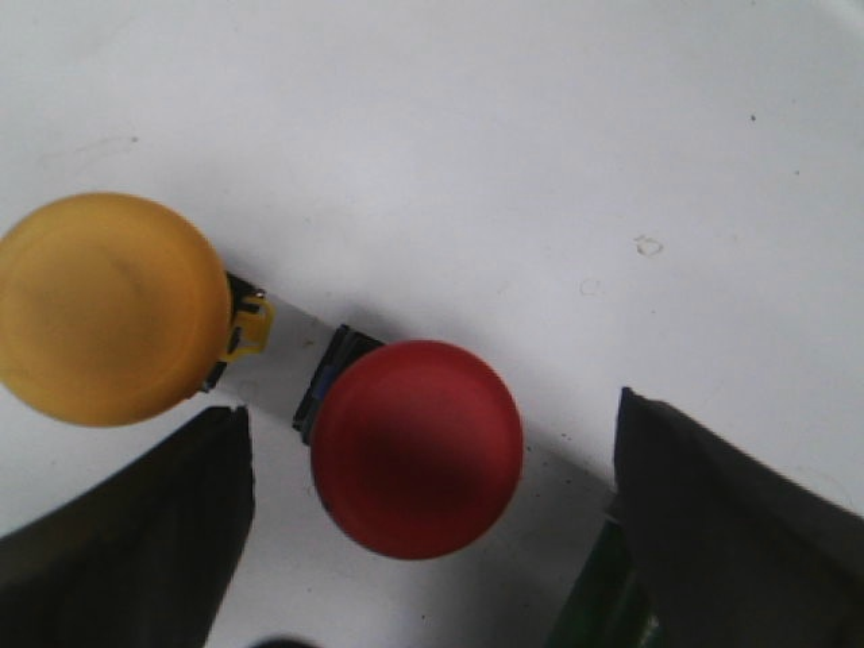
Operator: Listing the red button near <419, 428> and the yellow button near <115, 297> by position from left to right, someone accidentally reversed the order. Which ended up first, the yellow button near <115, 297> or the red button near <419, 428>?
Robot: The red button
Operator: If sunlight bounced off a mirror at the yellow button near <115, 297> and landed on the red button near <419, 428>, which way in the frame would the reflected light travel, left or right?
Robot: Right
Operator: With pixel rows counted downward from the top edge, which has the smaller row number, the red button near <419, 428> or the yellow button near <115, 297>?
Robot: The yellow button
